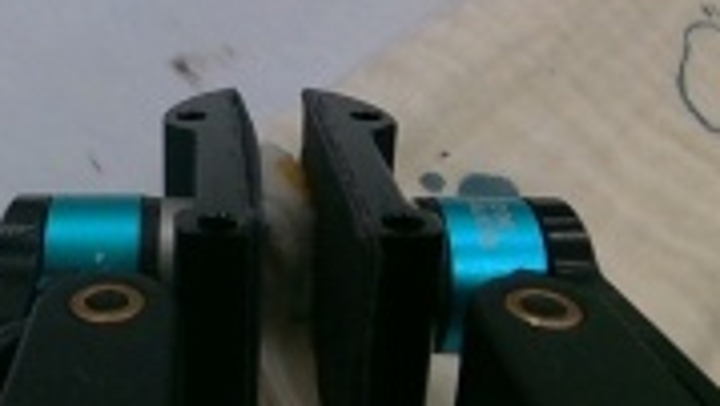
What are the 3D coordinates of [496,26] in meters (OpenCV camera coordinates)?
(0.022, -0.029, 0.147)

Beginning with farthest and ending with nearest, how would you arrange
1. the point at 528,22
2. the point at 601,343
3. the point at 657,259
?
1. the point at 528,22
2. the point at 657,259
3. the point at 601,343

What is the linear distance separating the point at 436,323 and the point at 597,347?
0.02m

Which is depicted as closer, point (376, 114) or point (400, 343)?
point (400, 343)

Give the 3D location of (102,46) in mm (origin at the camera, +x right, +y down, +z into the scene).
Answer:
(-48, -30, 158)

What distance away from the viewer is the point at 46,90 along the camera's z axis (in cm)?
15.0

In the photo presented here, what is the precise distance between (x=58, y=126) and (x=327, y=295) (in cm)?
7.6

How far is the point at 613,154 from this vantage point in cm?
13.7

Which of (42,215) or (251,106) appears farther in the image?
(251,106)

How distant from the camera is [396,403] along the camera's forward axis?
0.278ft

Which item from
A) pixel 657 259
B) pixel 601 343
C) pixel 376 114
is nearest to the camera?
pixel 601 343

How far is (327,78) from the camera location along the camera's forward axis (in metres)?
0.17

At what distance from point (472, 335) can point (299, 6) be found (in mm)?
114

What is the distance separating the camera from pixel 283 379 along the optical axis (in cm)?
10.2

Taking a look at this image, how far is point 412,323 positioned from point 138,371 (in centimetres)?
2.9

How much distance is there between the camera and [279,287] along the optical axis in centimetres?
10.3

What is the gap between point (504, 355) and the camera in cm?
7.0

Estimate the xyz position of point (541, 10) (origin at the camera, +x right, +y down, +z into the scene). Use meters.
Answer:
(0.029, -0.032, 0.148)

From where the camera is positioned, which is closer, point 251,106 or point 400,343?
point 400,343

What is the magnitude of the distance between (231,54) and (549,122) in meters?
0.06

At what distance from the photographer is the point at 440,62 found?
14.4 cm

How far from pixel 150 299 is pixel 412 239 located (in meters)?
0.02

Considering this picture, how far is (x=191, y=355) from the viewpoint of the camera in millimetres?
80
